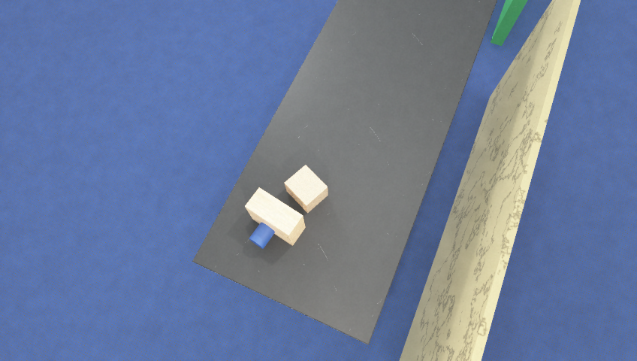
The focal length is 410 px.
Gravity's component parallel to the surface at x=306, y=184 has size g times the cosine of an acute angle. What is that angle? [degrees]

90 deg

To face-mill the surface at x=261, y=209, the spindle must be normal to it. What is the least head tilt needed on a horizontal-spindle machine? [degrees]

90 deg

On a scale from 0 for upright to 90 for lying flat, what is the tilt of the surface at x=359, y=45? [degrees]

90 deg

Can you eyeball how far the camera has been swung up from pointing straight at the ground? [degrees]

22 deg

